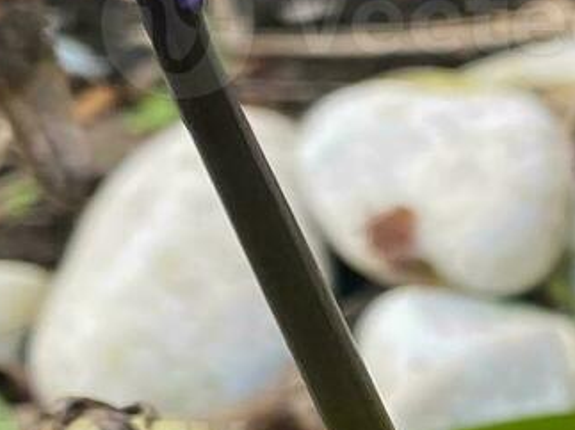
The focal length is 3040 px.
**Distance of the smooth white stone at x=162, y=288 from the lens?**
around 48.5 cm

**Along the viewing direction, how far away is pixel x=410, y=162?**
around 48.7 cm

**Range to pixel x=80, y=336?**
around 48.7 cm

**Any idea how far the smooth white stone at x=162, y=288 is from pixel x=485, y=349?**
around 5.5 cm

**How far away does pixel x=524, y=299 sit from the point where this was shot?**
around 49.2 cm

**Pixel x=485, y=349: less than 20 cm from camera?**
no

